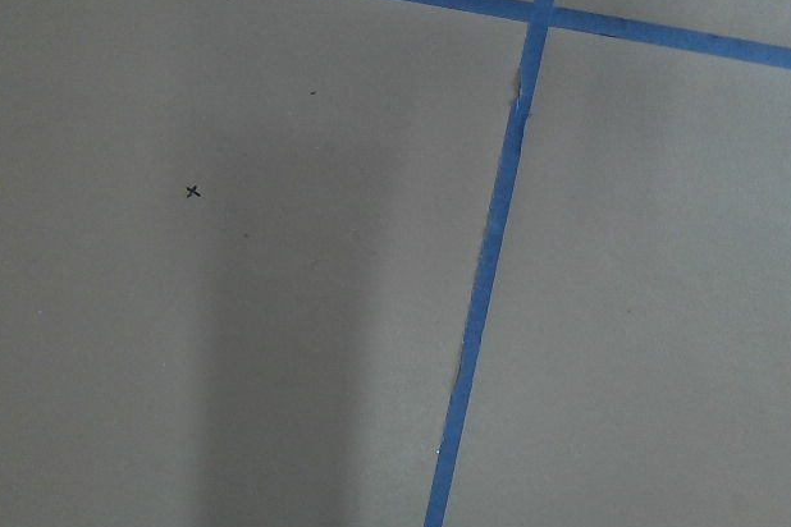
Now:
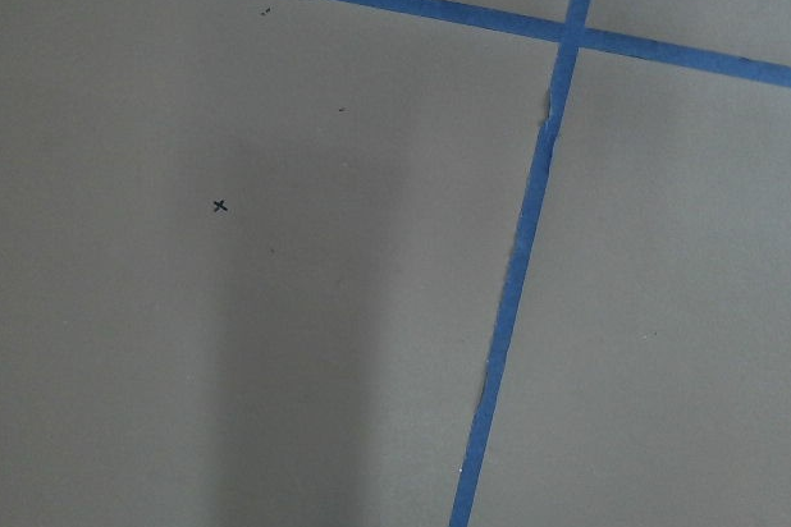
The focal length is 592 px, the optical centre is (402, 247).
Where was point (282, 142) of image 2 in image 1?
[254, 126]
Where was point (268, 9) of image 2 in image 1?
out of view
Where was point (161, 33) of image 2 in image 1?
[132, 19]
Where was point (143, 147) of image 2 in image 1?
[116, 134]
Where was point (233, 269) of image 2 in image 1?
[208, 254]
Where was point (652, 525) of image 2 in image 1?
[629, 503]
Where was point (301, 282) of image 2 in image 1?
[276, 266]
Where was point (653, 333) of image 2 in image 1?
[627, 311]
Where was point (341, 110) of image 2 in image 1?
[312, 93]
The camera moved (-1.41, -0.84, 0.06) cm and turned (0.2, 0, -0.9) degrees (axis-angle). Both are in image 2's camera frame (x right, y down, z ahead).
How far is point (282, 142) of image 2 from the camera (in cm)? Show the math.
Same point in image 1: (254, 126)
Lens distortion: small
Without the rotation = (254, 126) rotated by (-0.2, 0, 0.9) degrees = (256, 126)
Disparity in x = 256 − 282 = -26 px
Pixels from centre = 256 − 402 = -146 px
Depth = (focal length × move right − pixels from centre × move ahead) ÷ disparity = (592 × (-1.41) − (-146) × 0.06) ÷ (-26) = (-834.72 − (-8.76)) ÷ (-26) = -825.96 ÷ (-26) = 31.8 cm
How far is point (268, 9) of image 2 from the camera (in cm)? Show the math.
Same point in image 1: out of view, so can't triangulate
Depth ≈ 31.3 cm
